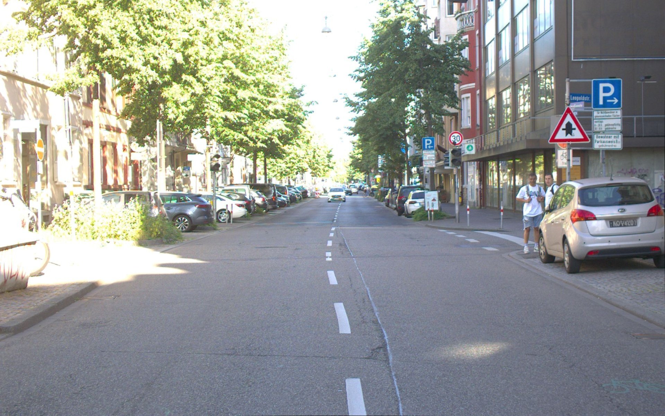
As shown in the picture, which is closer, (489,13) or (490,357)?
(490,357)

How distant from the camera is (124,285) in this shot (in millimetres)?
18492

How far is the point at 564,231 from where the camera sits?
21.7 meters

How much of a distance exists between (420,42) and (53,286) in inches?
1660

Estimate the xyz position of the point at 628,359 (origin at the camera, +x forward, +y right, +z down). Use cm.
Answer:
(1070, 269, 139)

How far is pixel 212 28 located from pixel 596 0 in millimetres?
14825

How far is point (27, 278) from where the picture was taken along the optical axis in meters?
16.3

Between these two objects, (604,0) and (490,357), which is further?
(604,0)

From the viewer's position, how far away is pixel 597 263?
72.2 ft

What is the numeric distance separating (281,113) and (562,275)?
52.7 metres

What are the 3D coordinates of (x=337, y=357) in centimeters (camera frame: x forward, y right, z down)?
(1072, 7, 138)

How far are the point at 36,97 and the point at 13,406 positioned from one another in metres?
36.6

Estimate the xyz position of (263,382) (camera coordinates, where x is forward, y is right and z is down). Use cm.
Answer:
(931, -52, 140)

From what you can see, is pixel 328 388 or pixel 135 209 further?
pixel 135 209

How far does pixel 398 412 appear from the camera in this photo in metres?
8.08

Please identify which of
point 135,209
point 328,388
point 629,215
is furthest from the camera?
point 135,209

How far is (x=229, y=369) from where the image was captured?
9.97 m

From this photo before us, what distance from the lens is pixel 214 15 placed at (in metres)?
42.8

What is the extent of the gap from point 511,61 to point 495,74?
621 cm

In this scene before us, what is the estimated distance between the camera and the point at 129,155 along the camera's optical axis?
200 ft

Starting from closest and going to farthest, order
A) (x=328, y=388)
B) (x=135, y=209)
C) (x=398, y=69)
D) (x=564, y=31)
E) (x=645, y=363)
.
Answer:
(x=328, y=388) → (x=645, y=363) → (x=135, y=209) → (x=564, y=31) → (x=398, y=69)

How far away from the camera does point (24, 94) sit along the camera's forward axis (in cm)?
4185

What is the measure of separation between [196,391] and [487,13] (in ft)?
218
